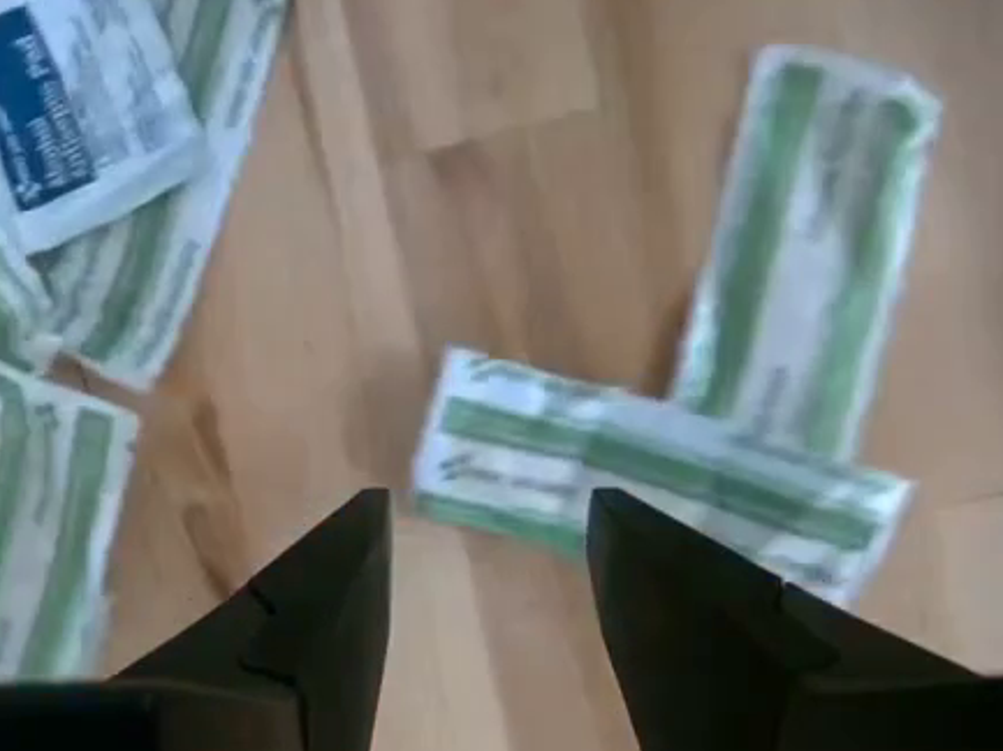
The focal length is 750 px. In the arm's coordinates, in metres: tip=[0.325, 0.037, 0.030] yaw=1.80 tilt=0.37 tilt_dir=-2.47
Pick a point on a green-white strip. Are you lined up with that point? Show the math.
Green-white strip: at (659, 467)
Where the gripper would land: (516, 477)
Error right in the picture ≈ 0.027 m
Error up in the picture ≈ 0.003 m
Picture right, in the arm's axes = (cos(yaw), sin(yaw)) = (cos(1.80), sin(1.80)) = (-0.227, 0.974)
Picture up, in the arm's axes = (-sin(yaw), cos(yaw)) = (-0.974, -0.227)
Move = error right × picture right + error up × picture up = 0.027 × (-0.227, 0.974) + 0.003 × (-0.974, -0.227) = (-0.009, 0.026) m
Target = tip + move = (0.325, 0.037) + (-0.009, 0.026) = (0.316, 0.063) m
Distance to move = √((-0.009)² + 0.026²) = 0.028 m
Lined up (within 0.02 m)? 0.028 ≥ 0.02, so no
